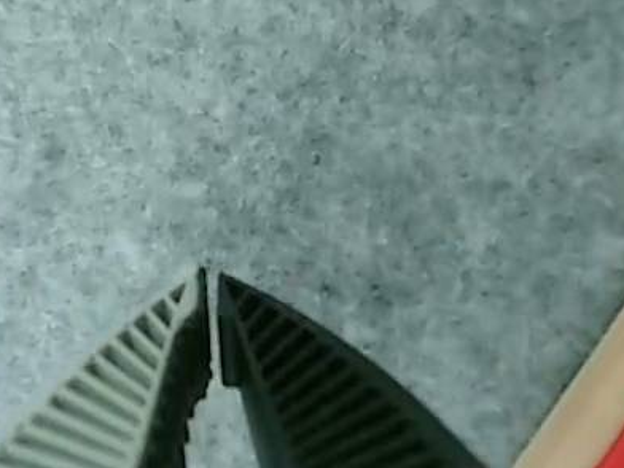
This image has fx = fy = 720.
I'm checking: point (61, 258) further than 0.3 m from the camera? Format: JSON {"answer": false}
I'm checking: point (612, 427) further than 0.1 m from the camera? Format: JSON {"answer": true}
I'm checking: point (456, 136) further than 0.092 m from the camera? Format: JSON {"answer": true}
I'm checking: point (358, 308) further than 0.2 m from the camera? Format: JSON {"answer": false}
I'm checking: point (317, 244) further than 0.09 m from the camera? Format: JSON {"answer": true}
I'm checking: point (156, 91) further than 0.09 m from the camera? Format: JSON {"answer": true}
